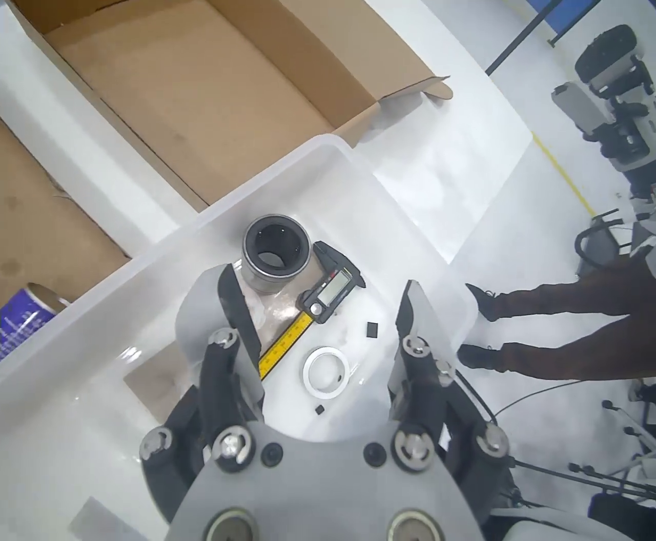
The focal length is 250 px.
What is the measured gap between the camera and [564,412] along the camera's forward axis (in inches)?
52.69

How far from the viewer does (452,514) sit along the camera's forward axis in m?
0.05

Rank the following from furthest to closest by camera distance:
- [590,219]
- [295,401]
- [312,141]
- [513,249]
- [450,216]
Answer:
[590,219], [513,249], [450,216], [295,401], [312,141]

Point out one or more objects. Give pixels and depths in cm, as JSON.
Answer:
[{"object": "caliper", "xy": [334, 291], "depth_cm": 25.2}, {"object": "bin", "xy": [266, 177], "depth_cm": 16.7}]

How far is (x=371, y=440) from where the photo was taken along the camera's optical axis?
0.06m

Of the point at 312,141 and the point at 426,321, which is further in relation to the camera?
the point at 312,141

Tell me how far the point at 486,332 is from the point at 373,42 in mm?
1342

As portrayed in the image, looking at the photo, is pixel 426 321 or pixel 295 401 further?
pixel 295 401

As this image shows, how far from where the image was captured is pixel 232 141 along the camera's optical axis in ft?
0.86

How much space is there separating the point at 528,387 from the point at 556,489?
0.68 meters

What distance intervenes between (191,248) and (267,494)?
0.506 feet

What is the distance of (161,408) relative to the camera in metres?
0.20

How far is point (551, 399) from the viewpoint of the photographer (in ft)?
4.32

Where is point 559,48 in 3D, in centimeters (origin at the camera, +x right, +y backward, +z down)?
(297.2, -263.1, -292.7)

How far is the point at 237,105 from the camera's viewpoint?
0.889 feet

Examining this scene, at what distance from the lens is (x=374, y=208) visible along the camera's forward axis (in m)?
0.21

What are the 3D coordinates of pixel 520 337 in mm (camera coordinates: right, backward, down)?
(1112, -1331, 317)

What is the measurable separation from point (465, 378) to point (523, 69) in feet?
9.52
